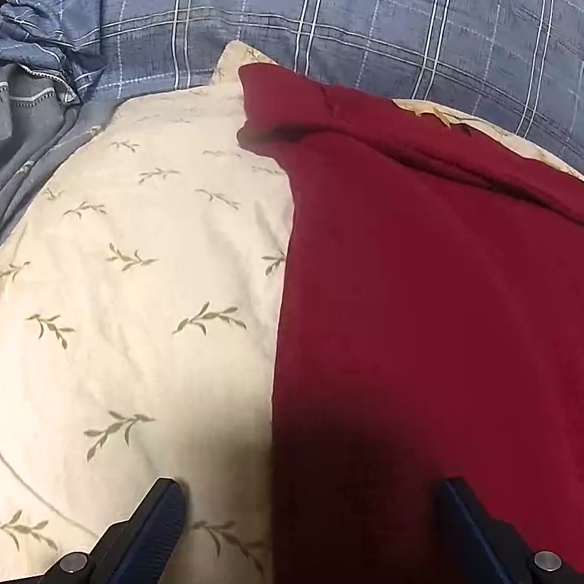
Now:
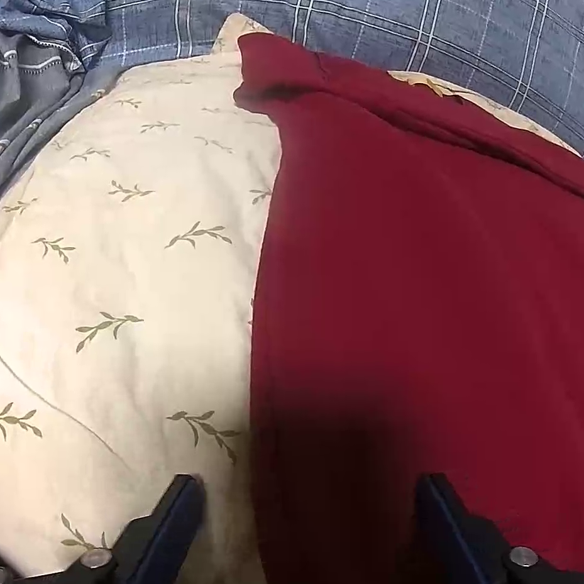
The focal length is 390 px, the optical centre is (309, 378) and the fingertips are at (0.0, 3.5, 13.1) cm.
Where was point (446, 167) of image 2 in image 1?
[459, 208]
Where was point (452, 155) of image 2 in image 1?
[465, 195]
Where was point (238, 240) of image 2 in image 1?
[252, 322]
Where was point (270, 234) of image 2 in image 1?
[286, 302]
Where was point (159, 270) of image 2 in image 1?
[166, 359]
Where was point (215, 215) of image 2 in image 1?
[226, 294]
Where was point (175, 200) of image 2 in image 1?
[179, 271]
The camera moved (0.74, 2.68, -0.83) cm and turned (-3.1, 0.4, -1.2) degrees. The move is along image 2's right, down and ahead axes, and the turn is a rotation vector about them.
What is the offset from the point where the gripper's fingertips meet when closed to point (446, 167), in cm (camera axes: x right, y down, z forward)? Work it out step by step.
In image 1: (459, 208)
Lens distortion: too large to triangulate
Depth by eye ≈ 22.2 cm
Right of the camera ≈ 9.2 cm
Down from the camera ≈ -14.1 cm
From the fingertips = (right, down, depth) - fingertips = (9.2, -14.1, 22.2) - (0.0, 3.5, 13.1) = (9.2, -17.6, 9.1) cm
Between the fingers? no
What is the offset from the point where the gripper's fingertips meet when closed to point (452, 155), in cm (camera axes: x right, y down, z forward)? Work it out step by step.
In image 1: (465, 195)
Lens distortion: too large to triangulate
Depth by eye ≈ 23.9 cm
Right of the camera ≈ 10.5 cm
Down from the camera ≈ -16.4 cm
From the fingertips = (right, down, depth) - fingertips = (10.5, -16.4, 23.9) - (0.0, 3.5, 13.1) = (10.5, -19.9, 10.8) cm
Between the fingers? no
